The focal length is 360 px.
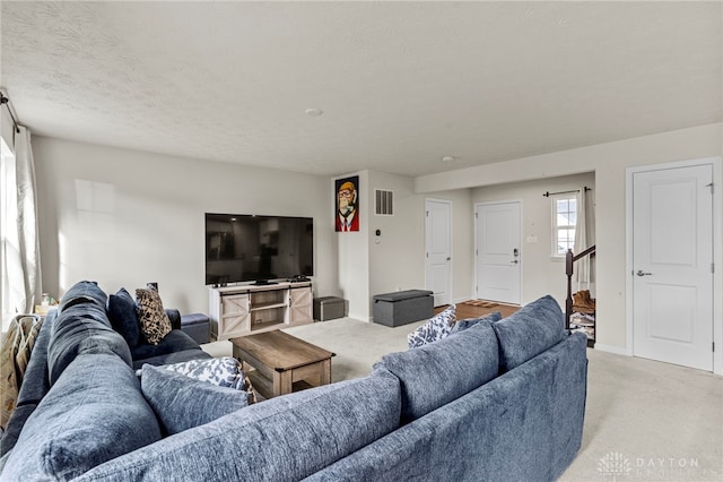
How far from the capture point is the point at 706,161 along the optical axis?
344cm

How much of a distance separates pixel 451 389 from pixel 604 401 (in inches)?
89.9

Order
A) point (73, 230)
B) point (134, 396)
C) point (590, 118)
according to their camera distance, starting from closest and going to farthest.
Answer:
1. point (134, 396)
2. point (590, 118)
3. point (73, 230)

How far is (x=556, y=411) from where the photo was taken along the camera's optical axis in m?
1.82

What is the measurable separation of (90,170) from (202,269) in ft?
5.59

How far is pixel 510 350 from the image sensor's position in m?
1.69

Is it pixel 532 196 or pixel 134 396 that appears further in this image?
pixel 532 196

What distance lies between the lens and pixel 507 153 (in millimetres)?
4477

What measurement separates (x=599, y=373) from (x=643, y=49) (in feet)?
9.08

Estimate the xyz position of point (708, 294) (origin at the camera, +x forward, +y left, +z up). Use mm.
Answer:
(3455, -3362, -519)

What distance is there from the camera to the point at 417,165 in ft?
17.3

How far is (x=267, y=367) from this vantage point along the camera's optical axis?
8.70 feet

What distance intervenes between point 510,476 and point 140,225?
458 cm

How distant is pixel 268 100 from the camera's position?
2.78 metres

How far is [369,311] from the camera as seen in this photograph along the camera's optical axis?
18.3 ft

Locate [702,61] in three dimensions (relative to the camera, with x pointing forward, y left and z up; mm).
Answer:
(2215, -2113, 1111)

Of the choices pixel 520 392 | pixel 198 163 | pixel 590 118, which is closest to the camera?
pixel 520 392

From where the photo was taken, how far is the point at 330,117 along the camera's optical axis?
10.4 ft

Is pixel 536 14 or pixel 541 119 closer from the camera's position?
pixel 536 14

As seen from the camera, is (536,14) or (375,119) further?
(375,119)

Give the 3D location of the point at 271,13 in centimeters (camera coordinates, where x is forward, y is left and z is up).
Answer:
(171, 43, 109)

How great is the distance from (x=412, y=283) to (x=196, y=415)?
5.43m

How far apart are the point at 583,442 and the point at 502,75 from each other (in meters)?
2.42
